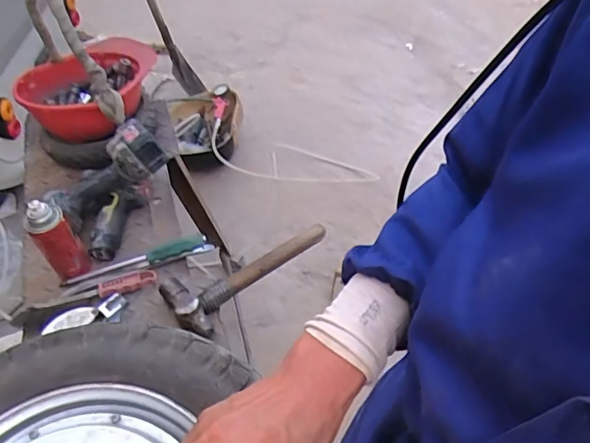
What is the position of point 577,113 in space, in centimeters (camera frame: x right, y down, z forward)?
(14.1, -5.4, 25.8)

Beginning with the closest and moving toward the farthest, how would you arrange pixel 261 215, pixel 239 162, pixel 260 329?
pixel 260 329 → pixel 261 215 → pixel 239 162

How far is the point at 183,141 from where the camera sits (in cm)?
230.6

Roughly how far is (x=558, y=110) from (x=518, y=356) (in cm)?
13.1

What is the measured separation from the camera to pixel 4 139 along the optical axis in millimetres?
1808

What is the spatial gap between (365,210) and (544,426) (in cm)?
199.4

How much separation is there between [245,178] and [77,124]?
1.130m

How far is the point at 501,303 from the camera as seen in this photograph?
0.845ft

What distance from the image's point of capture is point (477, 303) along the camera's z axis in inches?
11.01

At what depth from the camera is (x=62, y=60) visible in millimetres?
1119

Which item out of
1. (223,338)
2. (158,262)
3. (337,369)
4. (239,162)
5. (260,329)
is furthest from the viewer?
(239,162)

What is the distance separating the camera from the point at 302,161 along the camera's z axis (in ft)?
7.168

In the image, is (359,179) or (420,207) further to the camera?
(359,179)

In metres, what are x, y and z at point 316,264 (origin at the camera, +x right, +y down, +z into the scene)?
(0.081, 0.166, 1.978)

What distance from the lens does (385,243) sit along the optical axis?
1.424 ft

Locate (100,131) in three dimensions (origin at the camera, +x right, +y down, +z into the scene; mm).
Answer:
(-397, -184, 1056)

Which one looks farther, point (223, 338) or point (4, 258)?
point (4, 258)

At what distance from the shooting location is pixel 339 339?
1.258 ft

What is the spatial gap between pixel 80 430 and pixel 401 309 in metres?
0.283

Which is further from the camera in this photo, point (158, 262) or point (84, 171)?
point (84, 171)

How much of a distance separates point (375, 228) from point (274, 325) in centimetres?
70.7

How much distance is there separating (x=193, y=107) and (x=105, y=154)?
5.238ft

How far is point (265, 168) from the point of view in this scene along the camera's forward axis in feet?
7.591
